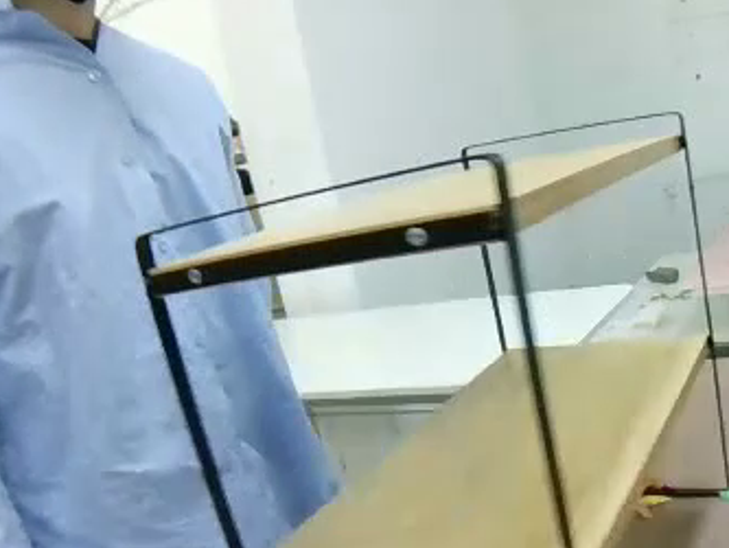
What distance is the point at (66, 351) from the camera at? 0.65 m
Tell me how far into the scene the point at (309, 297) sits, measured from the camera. 2.21 m
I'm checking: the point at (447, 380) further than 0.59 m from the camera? yes
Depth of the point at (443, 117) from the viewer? 2.69 m
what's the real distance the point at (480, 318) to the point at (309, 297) 0.68 m
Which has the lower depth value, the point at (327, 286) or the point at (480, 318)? the point at (480, 318)
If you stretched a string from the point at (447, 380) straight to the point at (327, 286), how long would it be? 0.92 m
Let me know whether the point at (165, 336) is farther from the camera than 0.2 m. yes
